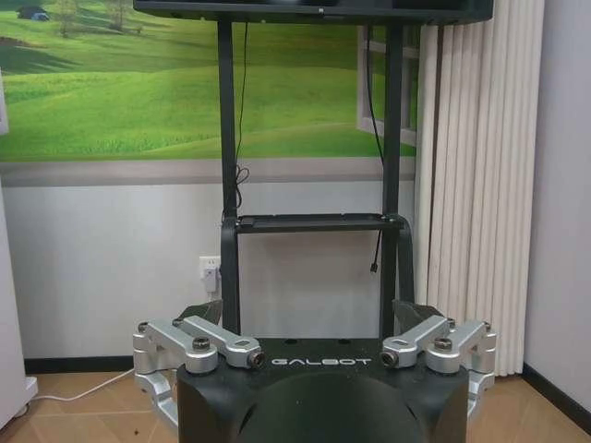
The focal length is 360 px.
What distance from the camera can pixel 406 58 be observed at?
119.7cm

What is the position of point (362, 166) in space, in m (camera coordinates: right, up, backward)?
(0.253, 0.205, -1.273)

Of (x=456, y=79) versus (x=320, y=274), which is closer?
(x=456, y=79)

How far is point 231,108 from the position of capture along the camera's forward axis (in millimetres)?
1084

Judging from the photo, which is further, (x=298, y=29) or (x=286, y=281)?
(x=286, y=281)

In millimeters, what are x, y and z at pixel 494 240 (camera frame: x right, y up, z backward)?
(671, -52, -1181)

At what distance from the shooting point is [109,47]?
1.169m

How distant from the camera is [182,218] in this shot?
1271 mm

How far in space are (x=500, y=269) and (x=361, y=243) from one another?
46.4cm

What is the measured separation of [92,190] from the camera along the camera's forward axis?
4.069 ft

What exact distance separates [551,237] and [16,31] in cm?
182.6

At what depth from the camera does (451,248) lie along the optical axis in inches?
46.40

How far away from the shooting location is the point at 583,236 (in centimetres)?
102.5

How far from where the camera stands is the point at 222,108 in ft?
3.555

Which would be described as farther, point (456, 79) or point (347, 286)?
point (347, 286)

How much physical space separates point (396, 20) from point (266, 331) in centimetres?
110.5

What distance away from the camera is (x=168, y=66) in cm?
118.7

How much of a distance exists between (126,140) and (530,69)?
131.2 cm

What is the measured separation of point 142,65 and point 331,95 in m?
0.632

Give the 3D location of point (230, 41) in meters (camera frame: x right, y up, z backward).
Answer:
(-0.175, 0.538, -1.052)

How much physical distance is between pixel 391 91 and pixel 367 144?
7.96 inches
